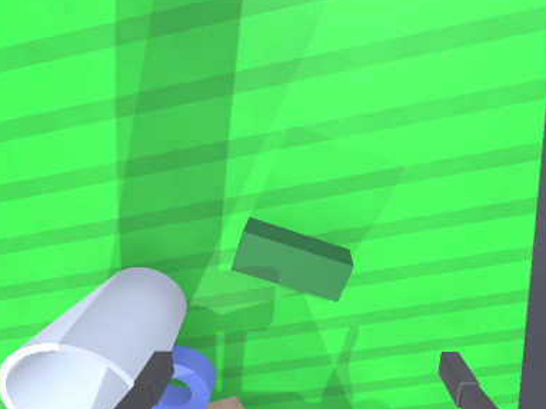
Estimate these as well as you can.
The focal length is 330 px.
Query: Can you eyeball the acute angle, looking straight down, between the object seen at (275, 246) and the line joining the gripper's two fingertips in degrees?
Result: 19°
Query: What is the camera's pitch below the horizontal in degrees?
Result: 70°
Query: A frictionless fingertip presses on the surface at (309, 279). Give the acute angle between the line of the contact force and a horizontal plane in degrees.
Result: 90°
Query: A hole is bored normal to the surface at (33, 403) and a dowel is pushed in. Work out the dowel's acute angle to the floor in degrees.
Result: 4°
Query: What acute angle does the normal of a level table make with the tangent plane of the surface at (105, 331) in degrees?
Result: 5°
